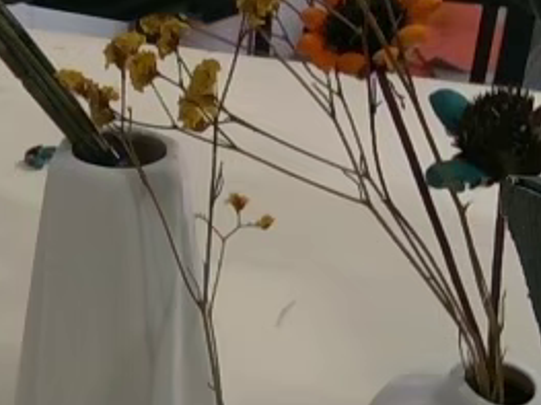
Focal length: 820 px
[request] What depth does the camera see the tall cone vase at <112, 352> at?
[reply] 9.8 inches
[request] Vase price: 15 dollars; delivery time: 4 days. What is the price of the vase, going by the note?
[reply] 15 dollars
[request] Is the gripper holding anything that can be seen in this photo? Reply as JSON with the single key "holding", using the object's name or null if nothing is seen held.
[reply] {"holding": null}
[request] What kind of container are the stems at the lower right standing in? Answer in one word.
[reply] Vase
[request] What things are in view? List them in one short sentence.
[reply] There are two white vases, dried yellow flowers, an orange flower, a teal flower and a pale tabletop.
